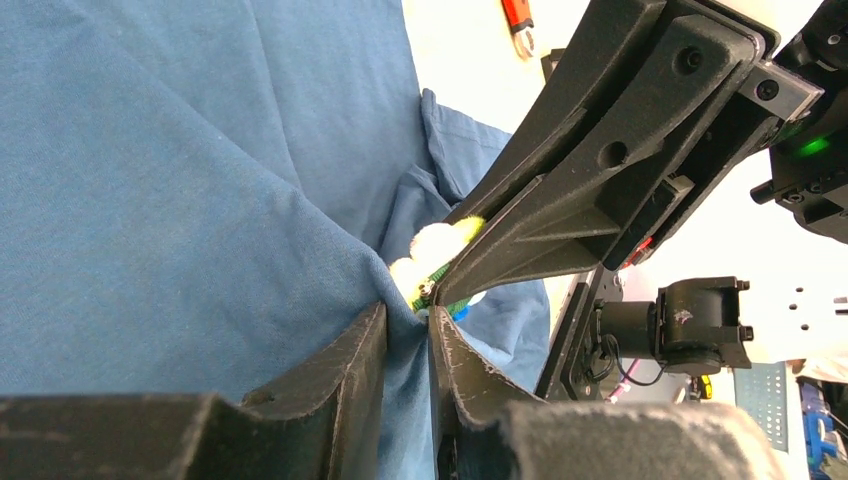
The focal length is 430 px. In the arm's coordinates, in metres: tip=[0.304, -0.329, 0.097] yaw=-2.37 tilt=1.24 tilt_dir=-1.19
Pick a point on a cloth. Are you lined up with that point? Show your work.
Cloth: at (225, 180)
Where the gripper would land, going straight down: (408, 313)
Error right in the picture ≈ -0.041 m
Error up in the picture ≈ 0.052 m
Picture right, in the arm's axes = (cos(yaw), sin(yaw)) = (cos(-2.37), sin(-2.37)) = (-0.717, -0.697)
Picture up, in the arm's axes = (-sin(yaw), cos(yaw)) = (0.697, -0.717)
Move = error right * picture right + error up * picture up = -0.041 * (-0.717, -0.697) + 0.052 * (0.697, -0.717) = (0.066, -0.009) m
Target = tip + move = (0.304, -0.329) + (0.066, -0.009) = (0.370, -0.338) m
Length of the move = sqrt(0.066^2 + (-0.009)^2) = 0.067 m
Lined up (within 0.02 m)? 0.067 >= 0.02, so no
